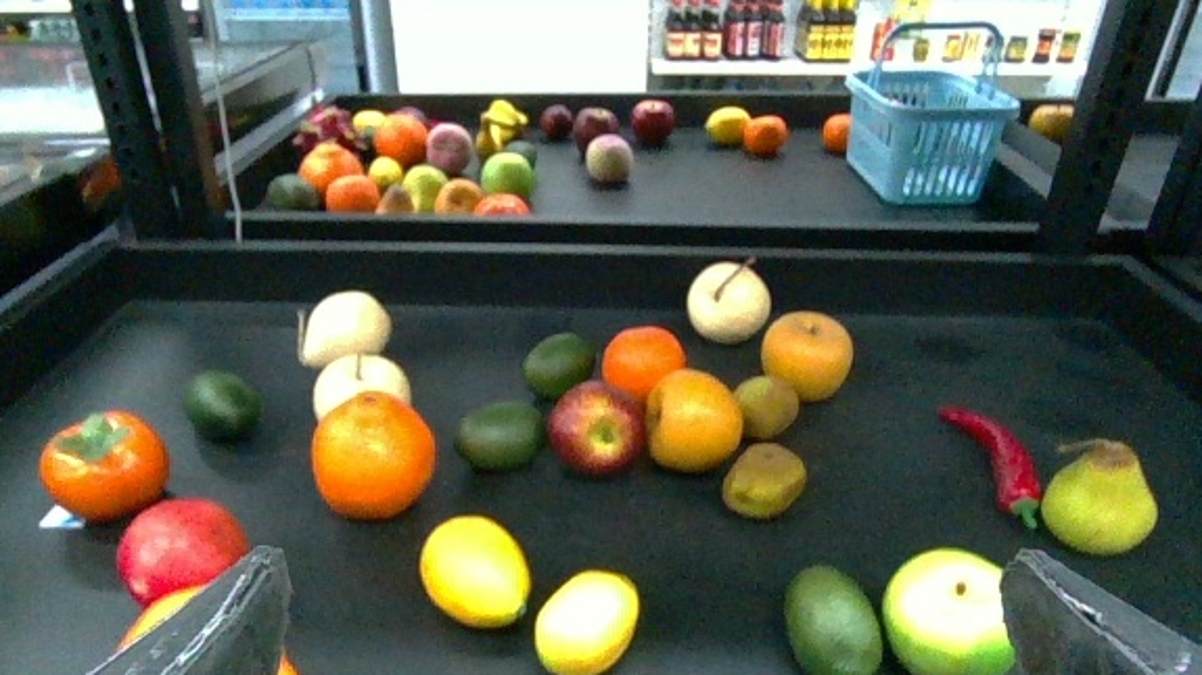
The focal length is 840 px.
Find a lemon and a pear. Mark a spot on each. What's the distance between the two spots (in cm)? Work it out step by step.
Lemon: pixel (590, 623), depth ≈ 51.4 cm
Pear: pixel (1098, 498), depth ≈ 60.8 cm
Offset in the image plane ≈ 38.2 cm
Depth offset = 60.8 - 51.4 = 9.4 cm
Total distance = sqrt(offset in the image plane^2 + depth offset^2) = sqrt(38.2^2 + 9.4^2) = 39.3 cm
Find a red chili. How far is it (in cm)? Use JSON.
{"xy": [1000, 452], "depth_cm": 72.7}
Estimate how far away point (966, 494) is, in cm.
71.7
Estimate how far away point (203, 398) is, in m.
0.765
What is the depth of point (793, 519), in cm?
69.2
